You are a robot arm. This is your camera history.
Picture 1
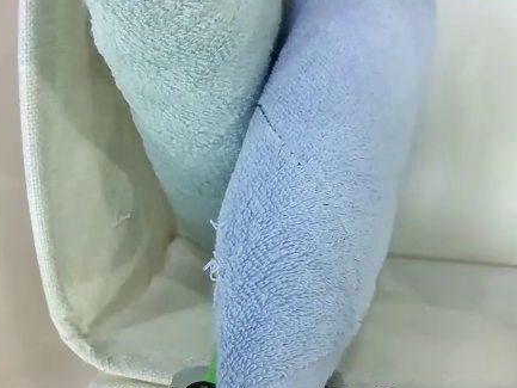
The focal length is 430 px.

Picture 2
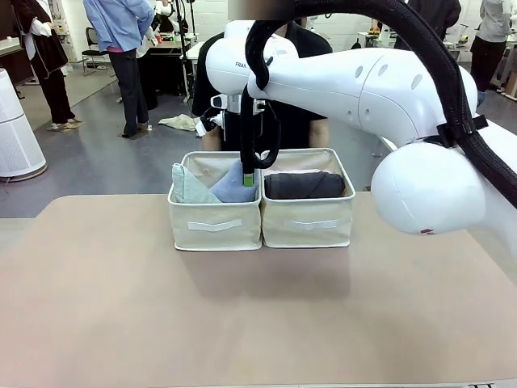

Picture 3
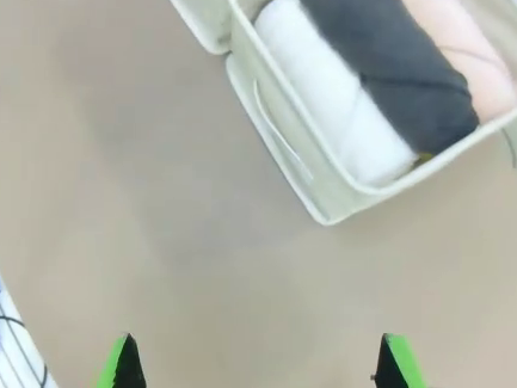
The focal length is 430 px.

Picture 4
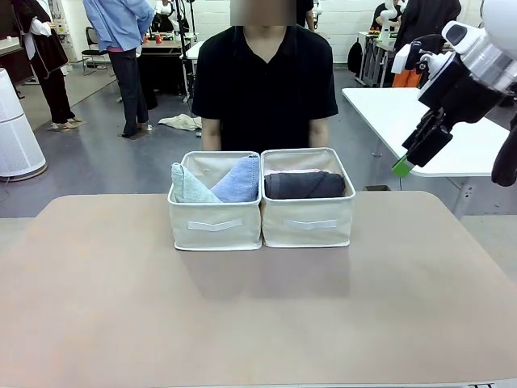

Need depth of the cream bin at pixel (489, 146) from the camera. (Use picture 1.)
Approx. 24.9 cm
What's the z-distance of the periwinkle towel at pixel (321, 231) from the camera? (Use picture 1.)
Approx. 10.4 cm
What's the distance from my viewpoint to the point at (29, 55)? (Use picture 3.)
Approx. 46.1 cm
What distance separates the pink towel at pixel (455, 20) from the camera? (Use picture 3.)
Approx. 42.3 cm
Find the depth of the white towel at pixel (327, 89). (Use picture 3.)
Approx. 40.1 cm
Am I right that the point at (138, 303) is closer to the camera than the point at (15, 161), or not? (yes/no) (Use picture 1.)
Yes
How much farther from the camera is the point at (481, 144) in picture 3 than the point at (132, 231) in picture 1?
25.5 cm
